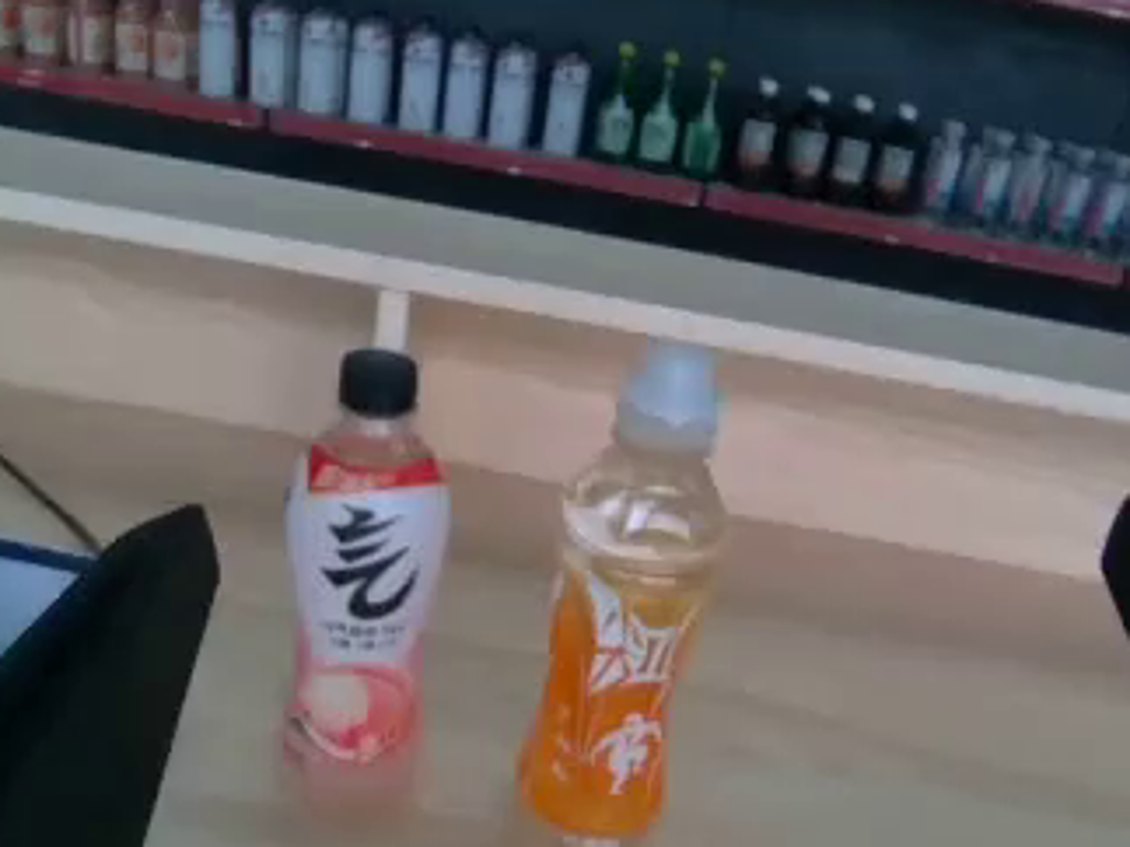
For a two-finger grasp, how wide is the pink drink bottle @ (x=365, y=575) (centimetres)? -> The physical width of the pink drink bottle @ (x=365, y=575) comes out to 5.5 centimetres.
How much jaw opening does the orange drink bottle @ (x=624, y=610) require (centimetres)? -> A gripper closing on the orange drink bottle @ (x=624, y=610) needs an opening of about 5.4 centimetres.
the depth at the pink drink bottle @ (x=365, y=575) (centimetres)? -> The distance from the camera to the pink drink bottle @ (x=365, y=575) is 40.9 centimetres.
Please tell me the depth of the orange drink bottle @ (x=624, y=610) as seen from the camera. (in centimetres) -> The orange drink bottle @ (x=624, y=610) sits 41.5 centimetres from the camera.
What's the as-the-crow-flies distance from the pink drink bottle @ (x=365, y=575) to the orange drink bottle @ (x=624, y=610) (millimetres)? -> The straight-line distance between the pink drink bottle @ (x=365, y=575) and the orange drink bottle @ (x=624, y=610) is 93 millimetres.
